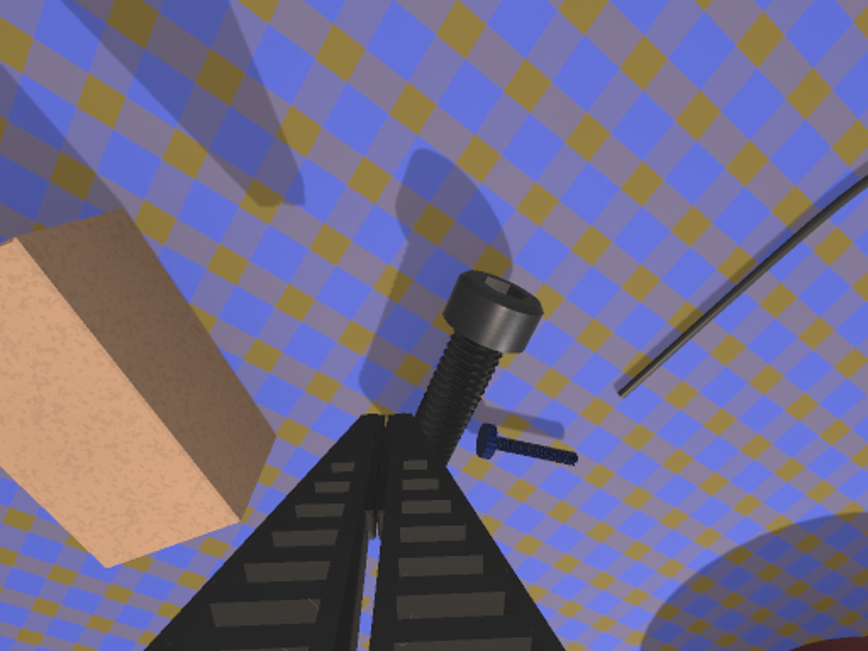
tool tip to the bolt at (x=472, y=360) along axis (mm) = 20
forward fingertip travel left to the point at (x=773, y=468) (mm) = 52
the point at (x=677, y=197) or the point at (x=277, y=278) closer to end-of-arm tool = point at (x=277, y=278)
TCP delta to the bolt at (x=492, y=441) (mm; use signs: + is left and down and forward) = -39, +31, +34
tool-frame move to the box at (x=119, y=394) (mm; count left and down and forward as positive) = +72, -14, -4
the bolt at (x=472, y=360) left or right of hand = right
